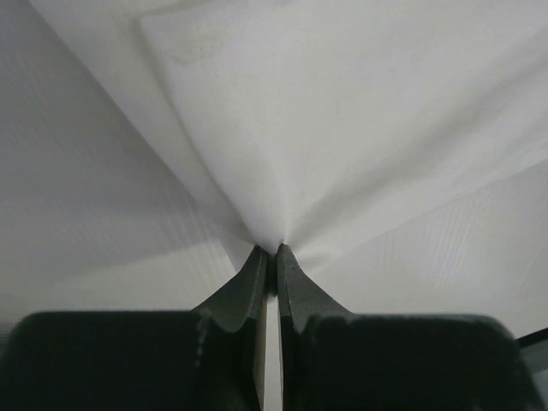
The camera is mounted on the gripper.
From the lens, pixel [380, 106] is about 14.5 cm away.
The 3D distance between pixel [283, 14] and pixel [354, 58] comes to 3.3 cm.
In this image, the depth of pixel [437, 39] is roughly 13.2 cm.
